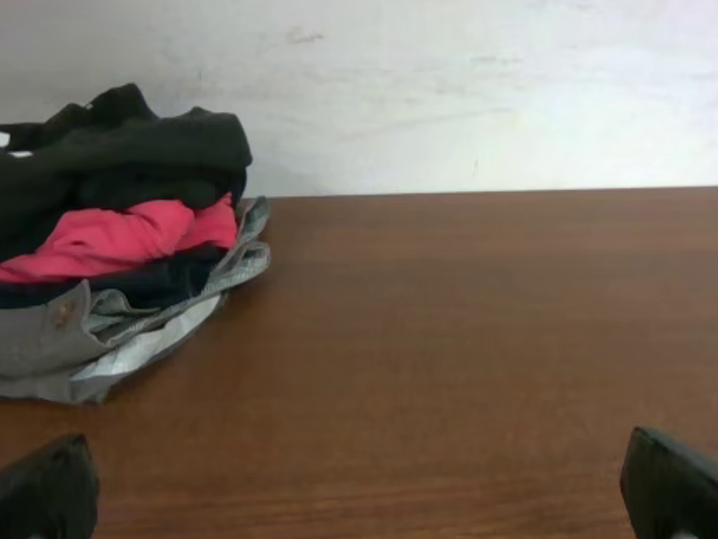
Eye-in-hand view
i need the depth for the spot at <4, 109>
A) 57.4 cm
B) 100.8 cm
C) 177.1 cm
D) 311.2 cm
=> A
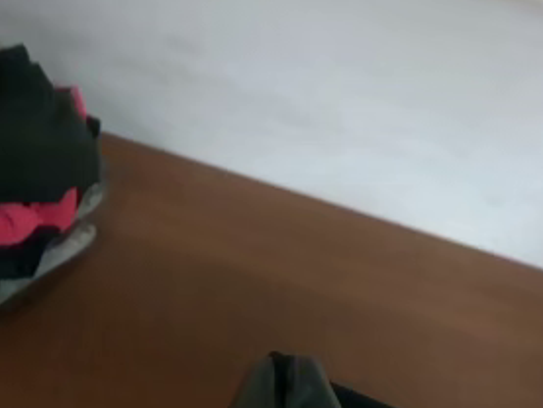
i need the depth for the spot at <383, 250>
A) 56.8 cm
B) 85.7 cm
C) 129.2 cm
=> B
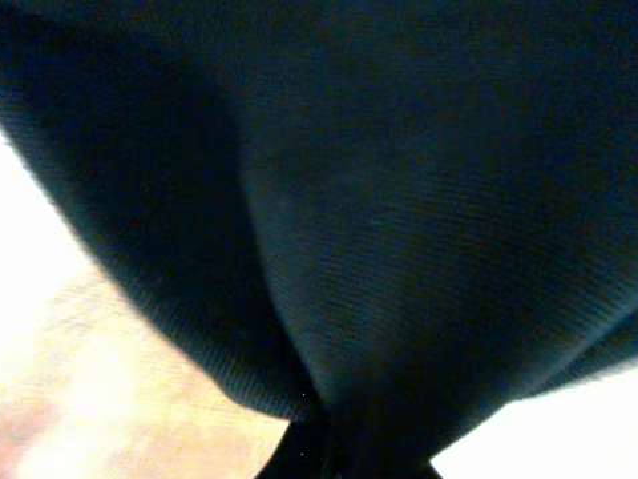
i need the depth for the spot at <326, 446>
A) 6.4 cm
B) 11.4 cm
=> A
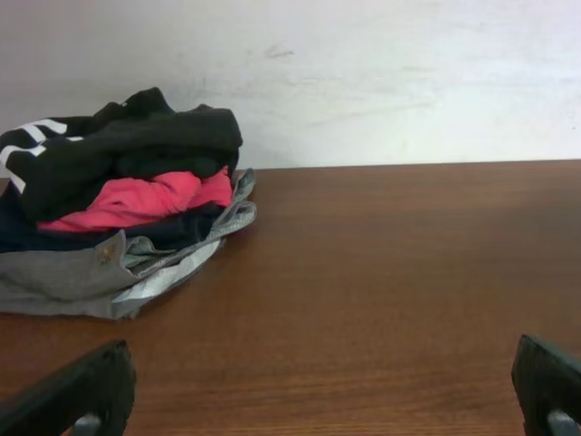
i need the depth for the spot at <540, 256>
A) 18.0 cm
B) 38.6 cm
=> B
